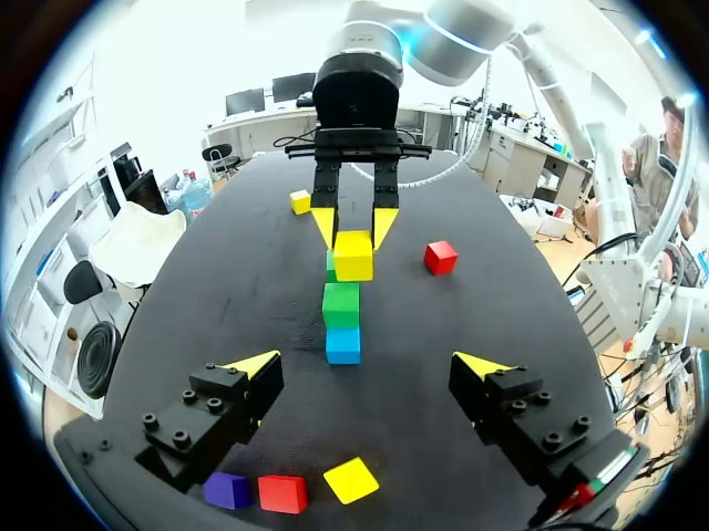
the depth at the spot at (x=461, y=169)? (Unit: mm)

580mm.

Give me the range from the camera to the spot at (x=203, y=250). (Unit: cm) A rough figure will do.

I'd say 33cm.

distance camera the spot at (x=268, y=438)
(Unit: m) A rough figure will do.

0.16m from the camera.

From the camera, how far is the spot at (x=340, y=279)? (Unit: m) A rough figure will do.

Maybe 0.21m.

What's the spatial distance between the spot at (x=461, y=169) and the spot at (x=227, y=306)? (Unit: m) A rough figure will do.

It comes to 0.64m.

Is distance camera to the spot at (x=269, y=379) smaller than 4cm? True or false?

False

